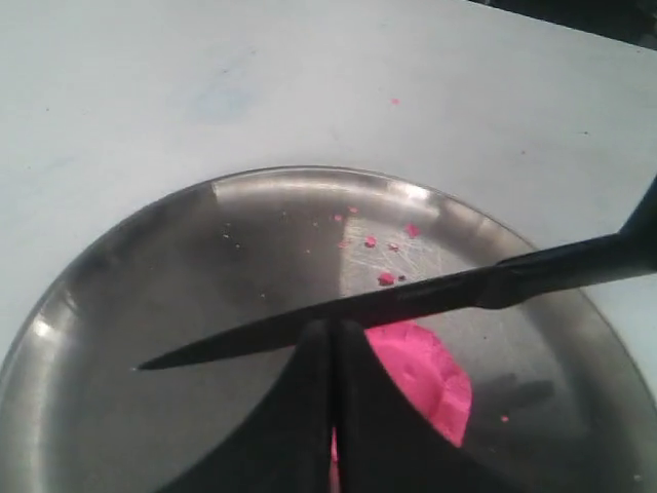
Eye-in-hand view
How far from the dough at (436, 375) is the point at (466, 130)?
[A] 359 millimetres
[B] 229 millimetres
Answer: B
Find the distance between the dough at (436, 375) and the camera.
[A] 104 millimetres
[B] 209 millimetres
[C] 52 millimetres
Answer: B
What's the distance from my viewpoint to the point at (102, 287)?
[A] 238 millimetres
[B] 511 millimetres
[C] 2369 millimetres
[D] 1101 millimetres
Answer: A
